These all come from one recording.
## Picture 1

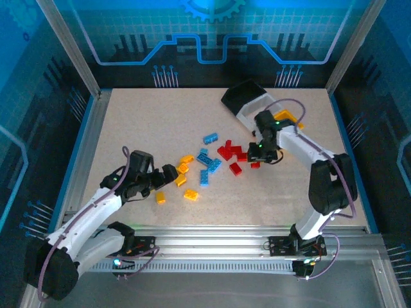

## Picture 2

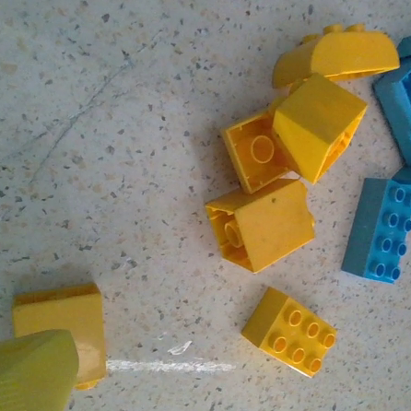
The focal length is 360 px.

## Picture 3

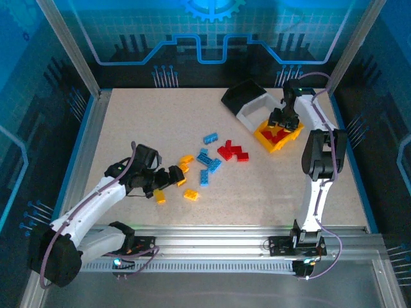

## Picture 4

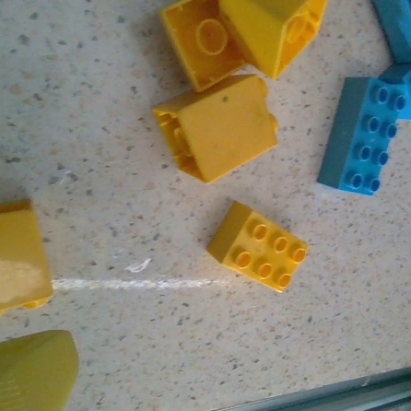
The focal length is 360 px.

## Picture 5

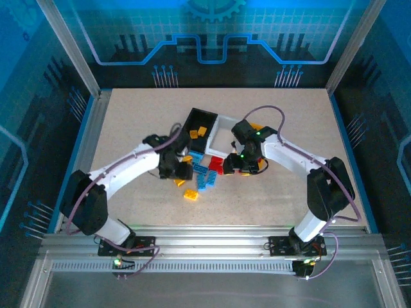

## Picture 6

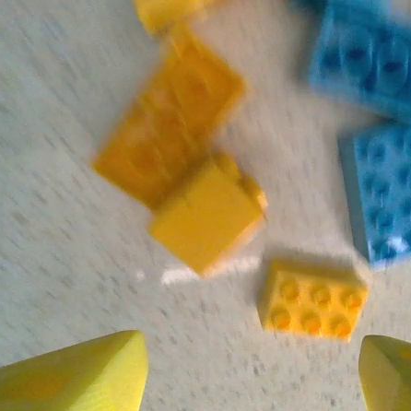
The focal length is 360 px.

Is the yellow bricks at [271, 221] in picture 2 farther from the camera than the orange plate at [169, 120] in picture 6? Yes.
